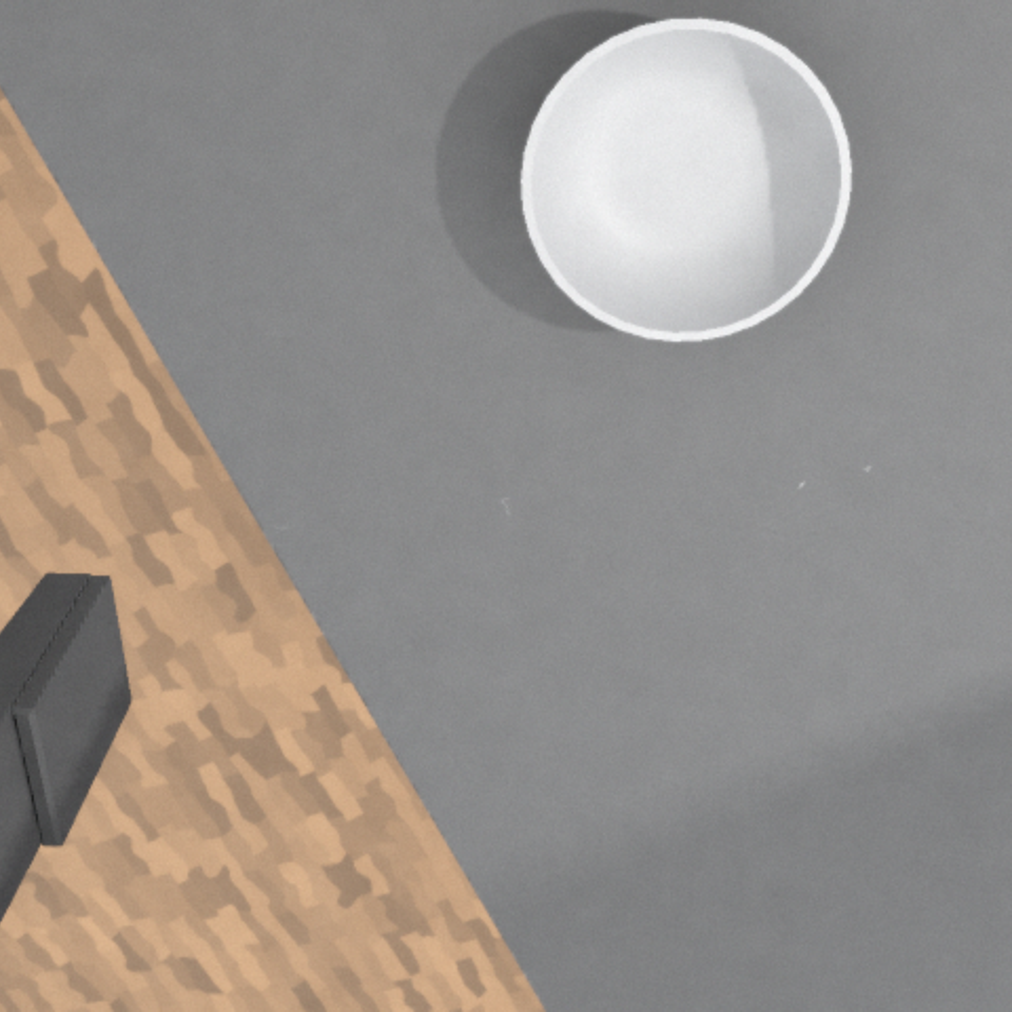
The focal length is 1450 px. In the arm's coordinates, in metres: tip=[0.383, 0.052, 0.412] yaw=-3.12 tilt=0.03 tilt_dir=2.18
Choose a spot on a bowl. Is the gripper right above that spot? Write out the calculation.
Bowl: pixel (686, 180)
Where the gripper would land: (583, 30)
Gap right in the picture ≈ 0.034 m
Gap up in the picture ≈ -0.047 m
Picture right, in the arm's axes = (cos(yaw), sin(yaw)) = (cos(-3.12), sin(-3.12)) = (-1.000, -0.022)
Picture up, in the arm's axes = (-sin(yaw), cos(yaw)) = (0.022, -1.000)
Move = gap right × picture right + gap up × picture up = 0.034 × (-1.000, -0.022) + (-0.047) × (0.022, -1.000) = (-0.035, 0.046) m
Goal = tip + move = (0.383, 0.052) + (-0.035, 0.046) = (0.348, 0.098) m
Distance to move = √((-0.035)² + 0.046²) = 0.058 m
Lined up (within 0.02 m)? 0.058 ≥ 0.02, so no
